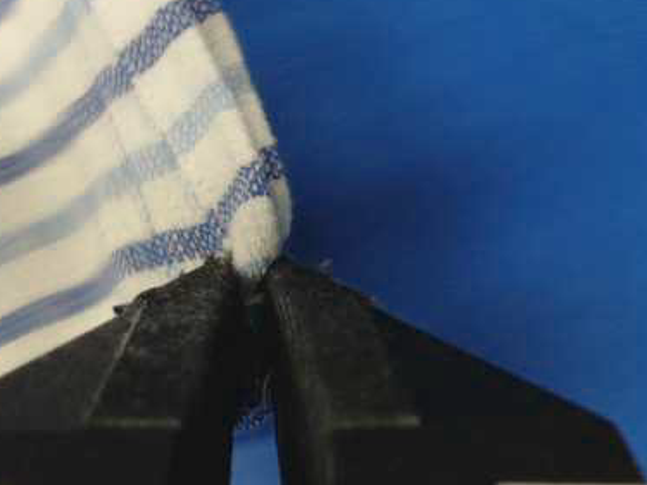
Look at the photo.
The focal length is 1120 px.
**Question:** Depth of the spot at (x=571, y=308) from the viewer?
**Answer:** 19.9cm

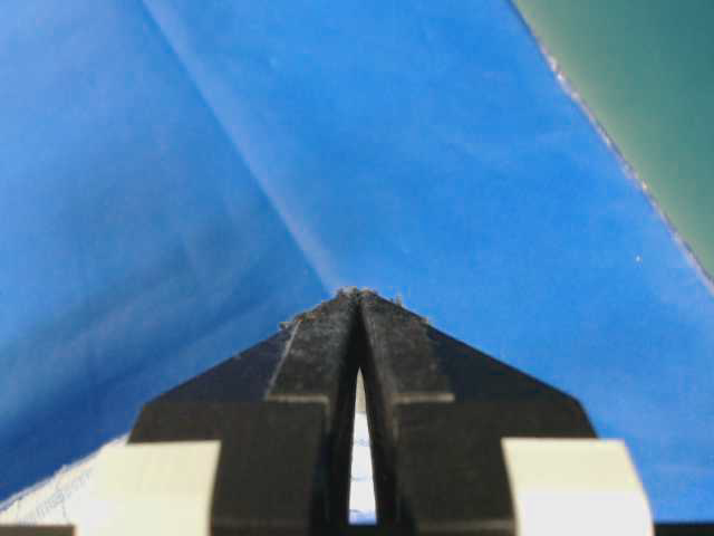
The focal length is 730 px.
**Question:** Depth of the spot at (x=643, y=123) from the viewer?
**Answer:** 37.9cm

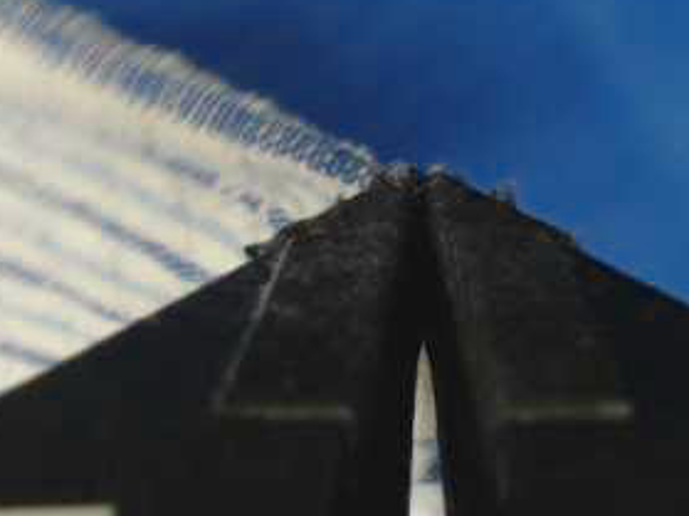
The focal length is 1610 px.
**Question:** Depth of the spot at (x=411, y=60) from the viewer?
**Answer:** 33.8cm

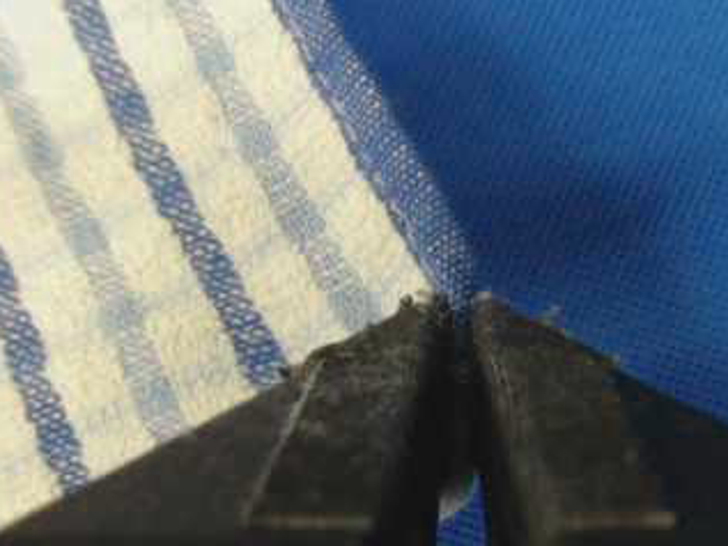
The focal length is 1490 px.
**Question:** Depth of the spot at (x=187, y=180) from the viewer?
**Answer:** 19.4cm

